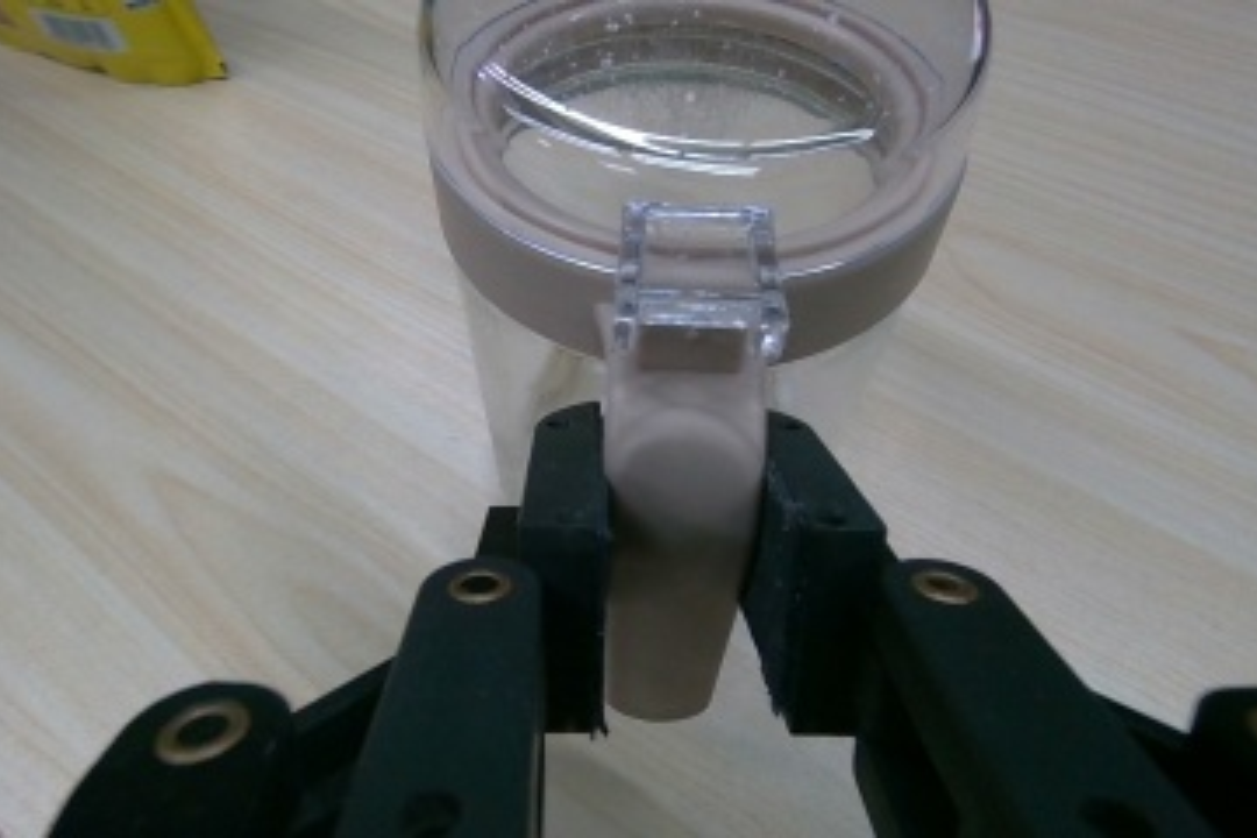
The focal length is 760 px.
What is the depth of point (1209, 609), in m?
0.17
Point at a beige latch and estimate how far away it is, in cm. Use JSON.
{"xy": [665, 525], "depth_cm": 8.6}
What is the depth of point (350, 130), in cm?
26.6
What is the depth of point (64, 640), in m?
0.16
